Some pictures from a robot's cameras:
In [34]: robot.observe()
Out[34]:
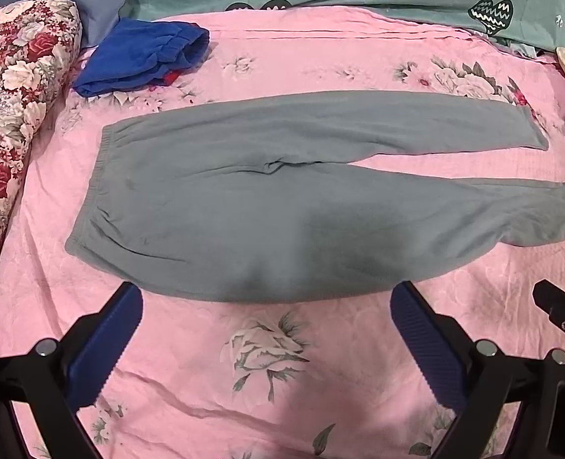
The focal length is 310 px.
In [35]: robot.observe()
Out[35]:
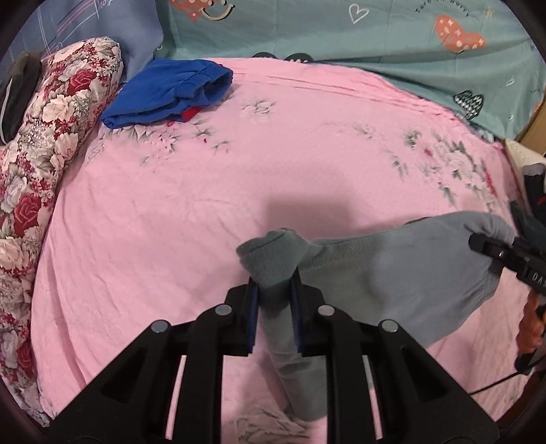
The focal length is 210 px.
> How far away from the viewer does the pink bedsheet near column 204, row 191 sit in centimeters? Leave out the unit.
24.1
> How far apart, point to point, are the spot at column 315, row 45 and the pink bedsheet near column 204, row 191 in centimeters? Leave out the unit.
39.0
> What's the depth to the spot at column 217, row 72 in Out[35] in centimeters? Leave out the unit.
27.2
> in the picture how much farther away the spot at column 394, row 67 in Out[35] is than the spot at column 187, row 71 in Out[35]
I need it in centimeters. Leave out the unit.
6.7
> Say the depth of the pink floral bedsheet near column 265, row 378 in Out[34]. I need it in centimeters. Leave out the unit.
25.8
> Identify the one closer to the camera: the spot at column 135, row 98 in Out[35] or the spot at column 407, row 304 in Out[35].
spot at column 407, row 304 in Out[35]
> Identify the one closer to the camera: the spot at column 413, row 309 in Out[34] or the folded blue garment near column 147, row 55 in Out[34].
spot at column 413, row 309 in Out[34]
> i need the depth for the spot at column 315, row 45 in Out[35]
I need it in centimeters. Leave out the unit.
33.3
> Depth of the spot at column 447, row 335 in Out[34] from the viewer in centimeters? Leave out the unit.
7.7
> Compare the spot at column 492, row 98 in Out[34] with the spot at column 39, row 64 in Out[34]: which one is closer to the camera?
spot at column 39, row 64 in Out[34]
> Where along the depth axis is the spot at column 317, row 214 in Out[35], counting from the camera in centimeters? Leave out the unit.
23.3
